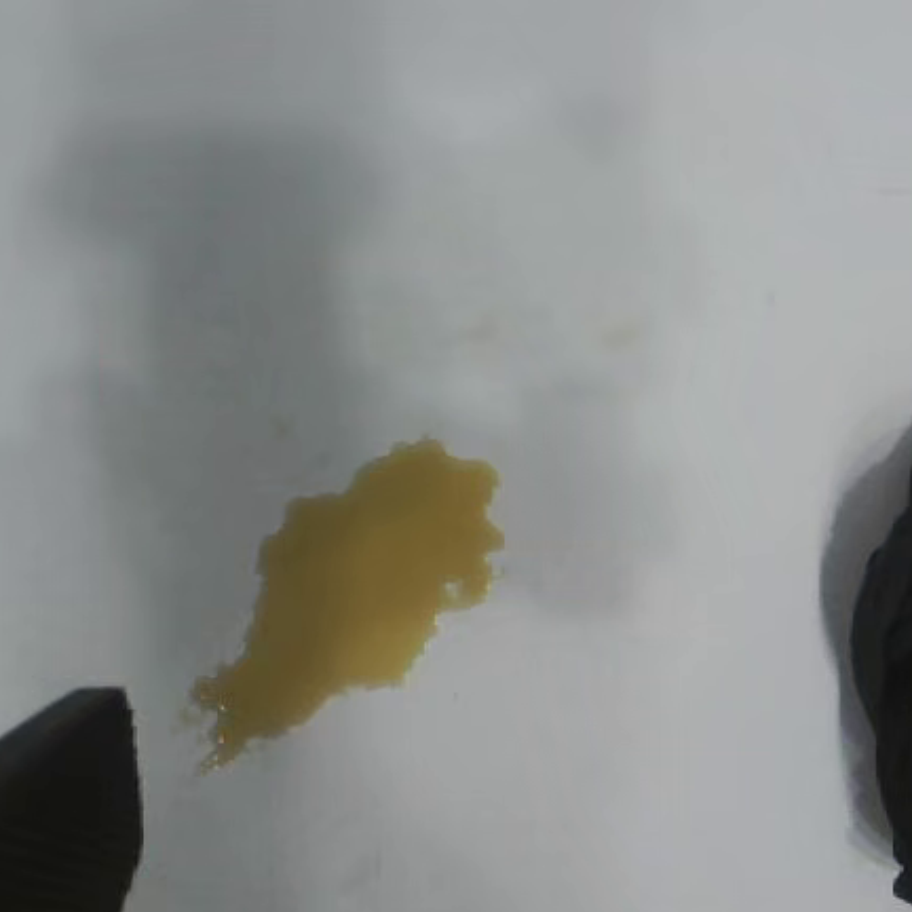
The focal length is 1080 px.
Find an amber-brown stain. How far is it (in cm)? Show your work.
Pixel: (362, 568)
Edge pixels: (290, 505), (385, 684)
Apparent size = sqrt((385 - 290)**2 + (684 - 505)**2) = 203 px
Real size ~ 5.8 cm
Distance from the camera = focal length * real size / apparent size = 1080 * 5.8 / 203 = 30.9 cm
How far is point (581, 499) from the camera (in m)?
0.289
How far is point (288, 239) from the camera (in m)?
0.316
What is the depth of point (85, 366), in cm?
33.2
